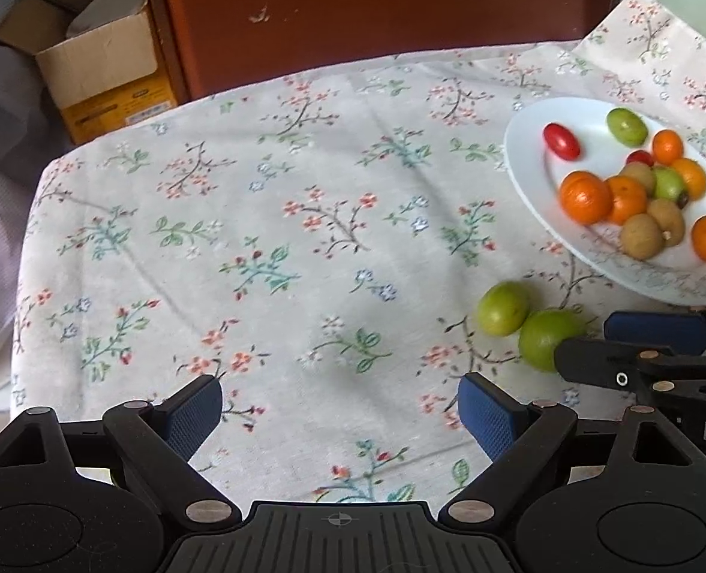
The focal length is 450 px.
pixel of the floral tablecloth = <279, 231>
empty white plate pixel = not in view
